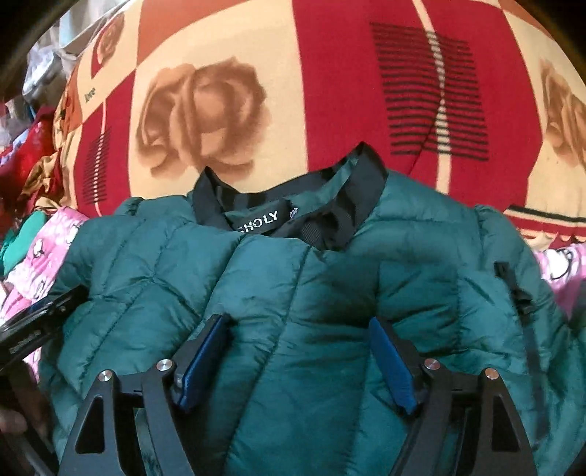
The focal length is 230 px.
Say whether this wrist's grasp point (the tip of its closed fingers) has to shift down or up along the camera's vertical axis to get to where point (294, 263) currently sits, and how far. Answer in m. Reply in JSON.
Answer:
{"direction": "up", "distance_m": 0.034}

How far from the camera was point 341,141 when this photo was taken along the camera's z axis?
0.17 meters

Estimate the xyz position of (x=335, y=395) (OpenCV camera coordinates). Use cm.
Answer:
(1.8, 6.2, 8.9)

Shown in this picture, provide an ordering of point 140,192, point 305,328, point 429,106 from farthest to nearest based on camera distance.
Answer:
point 140,192
point 429,106
point 305,328

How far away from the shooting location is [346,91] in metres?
0.15

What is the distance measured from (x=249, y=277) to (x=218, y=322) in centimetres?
3.3

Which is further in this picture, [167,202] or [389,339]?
[167,202]

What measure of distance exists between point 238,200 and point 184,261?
8.2 cm

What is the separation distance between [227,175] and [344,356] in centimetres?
19.4

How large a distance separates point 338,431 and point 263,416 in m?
0.03

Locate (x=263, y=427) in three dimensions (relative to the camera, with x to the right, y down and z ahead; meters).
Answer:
(-0.014, 0.074, 0.079)

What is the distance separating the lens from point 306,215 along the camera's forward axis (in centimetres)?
16.0

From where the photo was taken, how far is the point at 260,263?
0.428 feet

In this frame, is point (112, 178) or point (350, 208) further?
point (112, 178)

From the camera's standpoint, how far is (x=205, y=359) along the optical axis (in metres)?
0.08

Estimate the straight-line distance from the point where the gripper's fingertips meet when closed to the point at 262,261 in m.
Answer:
0.04

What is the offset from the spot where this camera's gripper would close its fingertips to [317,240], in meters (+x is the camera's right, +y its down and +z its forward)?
(0.014, -0.049, 0.022)

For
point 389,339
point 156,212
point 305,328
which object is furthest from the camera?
point 156,212

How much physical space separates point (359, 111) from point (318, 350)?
184mm

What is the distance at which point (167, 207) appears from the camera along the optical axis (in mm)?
207

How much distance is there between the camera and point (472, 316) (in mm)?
104

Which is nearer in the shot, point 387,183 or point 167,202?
point 387,183

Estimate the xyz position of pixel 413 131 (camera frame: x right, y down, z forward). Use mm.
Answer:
(100, -109, 150)

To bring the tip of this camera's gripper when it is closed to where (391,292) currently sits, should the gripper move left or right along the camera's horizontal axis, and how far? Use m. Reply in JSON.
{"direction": "right", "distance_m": 0.053}

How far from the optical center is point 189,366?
7.1cm

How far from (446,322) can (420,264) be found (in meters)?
0.04

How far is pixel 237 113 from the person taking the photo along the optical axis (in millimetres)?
184
